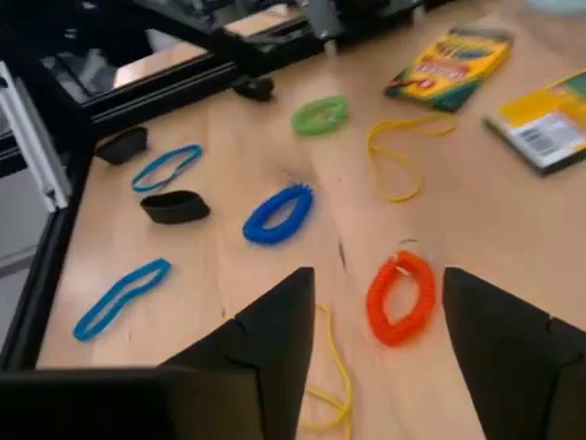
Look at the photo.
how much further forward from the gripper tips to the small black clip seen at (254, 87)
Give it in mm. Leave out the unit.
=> 347
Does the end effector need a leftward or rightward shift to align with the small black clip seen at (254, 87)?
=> left
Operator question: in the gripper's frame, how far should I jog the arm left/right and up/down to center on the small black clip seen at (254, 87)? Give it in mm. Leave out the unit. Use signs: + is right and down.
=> (-108, -37)
